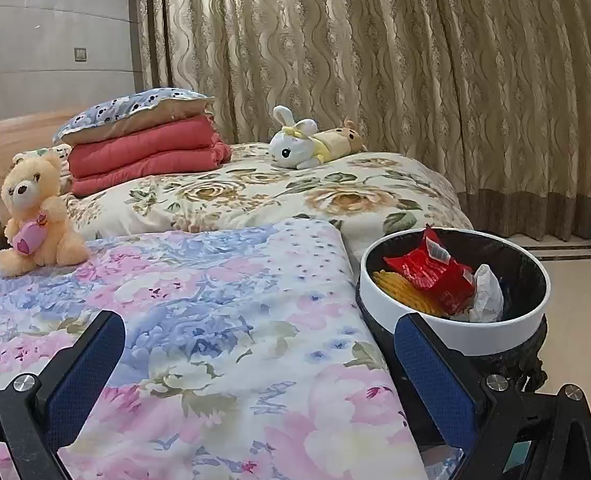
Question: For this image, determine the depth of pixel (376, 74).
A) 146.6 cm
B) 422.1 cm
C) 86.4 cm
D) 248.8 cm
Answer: A) 146.6 cm

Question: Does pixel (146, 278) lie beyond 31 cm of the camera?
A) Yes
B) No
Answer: A) Yes

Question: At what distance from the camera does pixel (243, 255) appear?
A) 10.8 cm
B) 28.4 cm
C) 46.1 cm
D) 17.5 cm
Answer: C) 46.1 cm

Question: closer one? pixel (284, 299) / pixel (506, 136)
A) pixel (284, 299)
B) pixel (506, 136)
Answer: A) pixel (284, 299)

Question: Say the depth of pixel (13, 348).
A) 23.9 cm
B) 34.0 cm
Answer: A) 23.9 cm

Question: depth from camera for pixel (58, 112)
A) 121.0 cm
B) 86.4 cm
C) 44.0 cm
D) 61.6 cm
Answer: A) 121.0 cm

